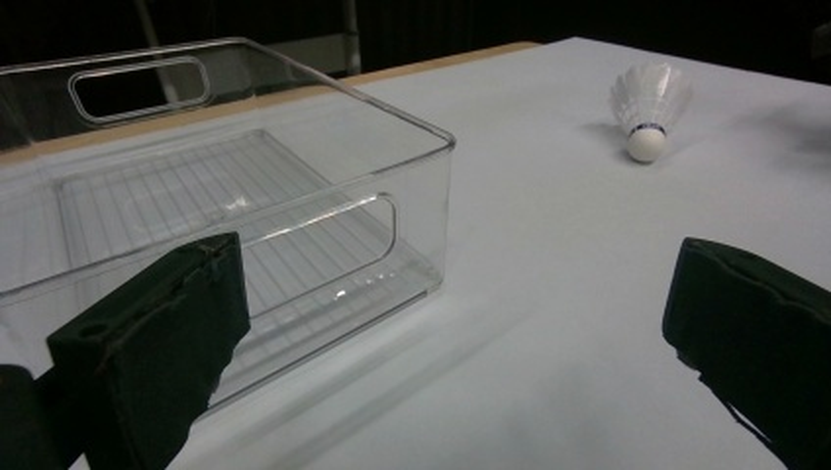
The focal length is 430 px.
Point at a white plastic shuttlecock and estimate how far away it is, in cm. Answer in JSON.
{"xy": [653, 89], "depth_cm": 33.5}
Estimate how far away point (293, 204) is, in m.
0.14
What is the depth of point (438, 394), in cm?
16.7
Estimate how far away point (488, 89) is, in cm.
45.9
